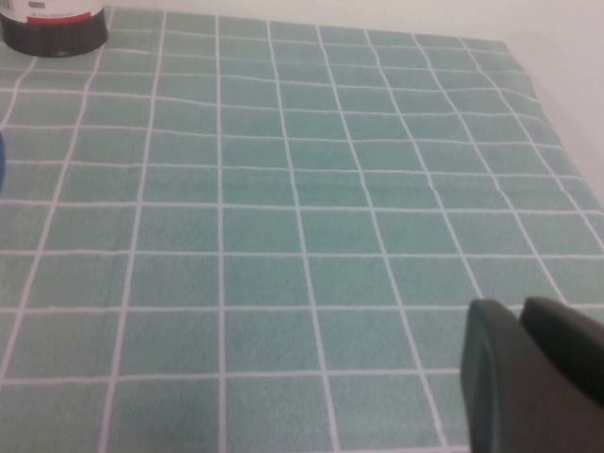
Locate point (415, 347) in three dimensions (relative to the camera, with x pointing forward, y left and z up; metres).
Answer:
(0.292, -0.062, -0.059)

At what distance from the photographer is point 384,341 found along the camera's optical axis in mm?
292

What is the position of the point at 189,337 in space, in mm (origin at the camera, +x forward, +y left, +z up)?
(276, 51, -51)

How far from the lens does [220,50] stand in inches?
19.42

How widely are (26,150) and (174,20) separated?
0.224 metres

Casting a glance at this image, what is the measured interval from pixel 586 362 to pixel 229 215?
270mm

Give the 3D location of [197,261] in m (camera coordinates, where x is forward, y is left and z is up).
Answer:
(0.313, 0.053, -0.016)

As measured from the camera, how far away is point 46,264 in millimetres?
297

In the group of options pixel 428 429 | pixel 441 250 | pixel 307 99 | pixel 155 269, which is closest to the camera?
pixel 428 429

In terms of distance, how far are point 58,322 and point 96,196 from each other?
0.093 meters

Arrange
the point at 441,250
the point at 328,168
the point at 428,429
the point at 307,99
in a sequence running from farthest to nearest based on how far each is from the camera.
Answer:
the point at 307,99 → the point at 328,168 → the point at 441,250 → the point at 428,429

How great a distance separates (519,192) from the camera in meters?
0.402

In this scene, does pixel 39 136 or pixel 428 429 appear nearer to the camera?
pixel 428 429

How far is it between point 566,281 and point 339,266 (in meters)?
0.138

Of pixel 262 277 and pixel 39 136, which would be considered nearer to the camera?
pixel 262 277

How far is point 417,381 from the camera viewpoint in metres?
0.277

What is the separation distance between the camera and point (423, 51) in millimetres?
545

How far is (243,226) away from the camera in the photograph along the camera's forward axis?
33.9 cm

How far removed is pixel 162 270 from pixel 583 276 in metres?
0.250

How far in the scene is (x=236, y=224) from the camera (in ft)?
1.113

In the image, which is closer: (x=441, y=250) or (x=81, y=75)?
(x=441, y=250)

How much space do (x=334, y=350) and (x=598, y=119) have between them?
16.48 inches

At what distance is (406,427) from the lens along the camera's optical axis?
258 mm
